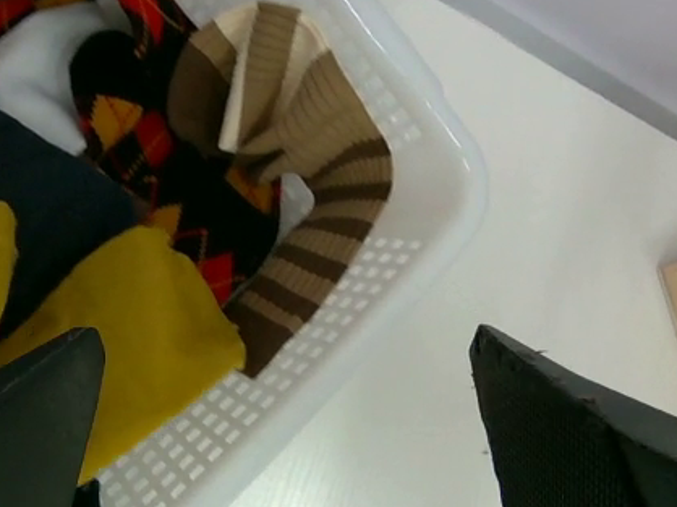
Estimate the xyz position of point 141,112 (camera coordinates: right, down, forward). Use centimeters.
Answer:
(-10.2, -7.3, 32.0)

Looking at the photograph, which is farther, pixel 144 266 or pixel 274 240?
pixel 274 240

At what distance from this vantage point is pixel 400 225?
31.8cm

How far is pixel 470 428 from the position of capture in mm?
413

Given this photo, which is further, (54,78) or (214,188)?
(214,188)

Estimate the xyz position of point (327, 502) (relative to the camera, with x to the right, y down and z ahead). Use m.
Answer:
(-0.007, 0.146, 0.368)

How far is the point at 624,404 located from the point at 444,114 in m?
0.23

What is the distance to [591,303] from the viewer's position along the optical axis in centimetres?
46.9

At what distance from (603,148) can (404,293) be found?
0.28 meters

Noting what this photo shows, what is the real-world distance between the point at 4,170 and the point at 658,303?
453 millimetres

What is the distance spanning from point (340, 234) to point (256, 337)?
0.230ft

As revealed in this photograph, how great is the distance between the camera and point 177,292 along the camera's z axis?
0.873 feet

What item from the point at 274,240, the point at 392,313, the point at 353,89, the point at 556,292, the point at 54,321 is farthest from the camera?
the point at 556,292

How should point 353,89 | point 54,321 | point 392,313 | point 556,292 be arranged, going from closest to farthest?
1. point 54,321
2. point 392,313
3. point 353,89
4. point 556,292

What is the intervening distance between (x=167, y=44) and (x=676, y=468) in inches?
11.99

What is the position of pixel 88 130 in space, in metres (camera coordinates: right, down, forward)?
(-0.121, -0.059, 0.295)

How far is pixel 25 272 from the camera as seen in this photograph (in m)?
0.26

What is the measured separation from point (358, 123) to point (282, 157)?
0.144ft

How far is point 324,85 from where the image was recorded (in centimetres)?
31.4

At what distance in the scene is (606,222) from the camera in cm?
48.6

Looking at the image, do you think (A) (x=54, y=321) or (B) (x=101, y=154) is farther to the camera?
(B) (x=101, y=154)

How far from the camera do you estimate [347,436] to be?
0.38 metres

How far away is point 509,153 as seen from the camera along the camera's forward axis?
45.9 cm
